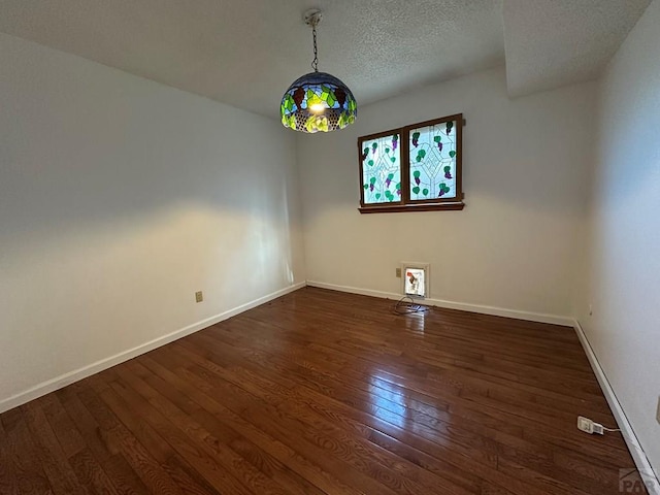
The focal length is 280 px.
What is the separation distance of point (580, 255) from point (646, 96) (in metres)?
1.52

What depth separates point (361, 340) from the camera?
2.50m

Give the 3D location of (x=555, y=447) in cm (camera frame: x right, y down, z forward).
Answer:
(109, 97, 134)

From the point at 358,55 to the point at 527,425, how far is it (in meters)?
2.74

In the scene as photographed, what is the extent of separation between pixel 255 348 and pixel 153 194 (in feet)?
5.52

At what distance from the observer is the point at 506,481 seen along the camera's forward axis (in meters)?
1.19

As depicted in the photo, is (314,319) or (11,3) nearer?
(11,3)

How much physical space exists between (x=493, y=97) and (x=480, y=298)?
200cm

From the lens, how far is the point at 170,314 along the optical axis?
2695mm

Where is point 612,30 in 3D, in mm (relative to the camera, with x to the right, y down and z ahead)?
(1583, -1218, 1553)

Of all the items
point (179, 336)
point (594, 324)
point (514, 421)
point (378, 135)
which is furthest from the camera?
point (378, 135)

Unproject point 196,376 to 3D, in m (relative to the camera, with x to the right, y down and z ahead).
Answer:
(-1.00, 0.97, 2.08)

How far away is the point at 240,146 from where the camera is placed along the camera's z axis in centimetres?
328

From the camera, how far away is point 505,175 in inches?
105

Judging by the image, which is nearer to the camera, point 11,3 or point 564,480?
point 564,480

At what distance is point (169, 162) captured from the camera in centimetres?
264

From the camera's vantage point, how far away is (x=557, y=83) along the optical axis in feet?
7.45

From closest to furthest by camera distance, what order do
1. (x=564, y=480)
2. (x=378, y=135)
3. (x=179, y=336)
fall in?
(x=564, y=480)
(x=179, y=336)
(x=378, y=135)

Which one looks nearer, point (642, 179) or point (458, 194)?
point (642, 179)

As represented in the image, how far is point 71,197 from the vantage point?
6.77ft

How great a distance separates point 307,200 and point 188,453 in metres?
3.22

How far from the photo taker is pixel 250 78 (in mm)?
2555

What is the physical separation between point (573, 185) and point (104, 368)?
13.9 feet
